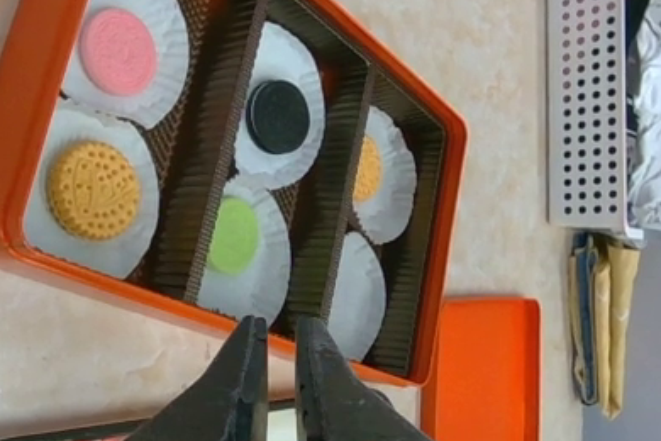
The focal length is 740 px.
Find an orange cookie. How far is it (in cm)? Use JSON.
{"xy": [95, 192], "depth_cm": 35.7}
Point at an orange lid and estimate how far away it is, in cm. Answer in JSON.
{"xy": [480, 392], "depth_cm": 67.9}
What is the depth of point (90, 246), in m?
0.362
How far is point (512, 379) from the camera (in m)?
0.729
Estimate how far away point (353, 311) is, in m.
0.509
